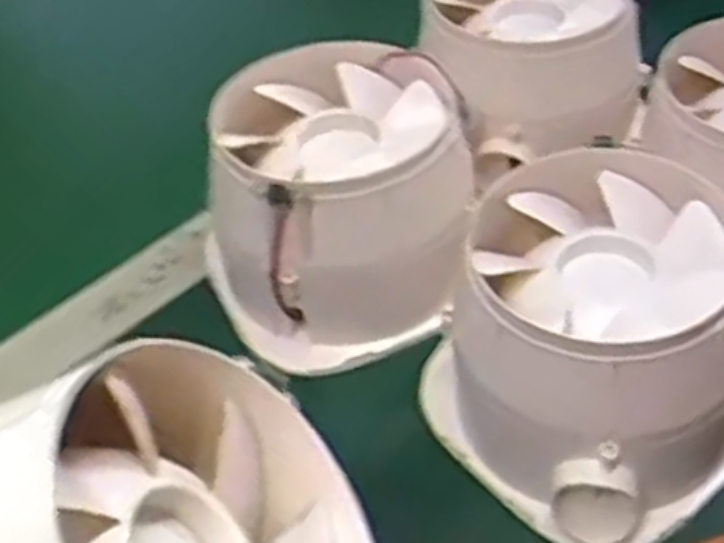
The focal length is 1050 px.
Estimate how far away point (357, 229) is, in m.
0.47
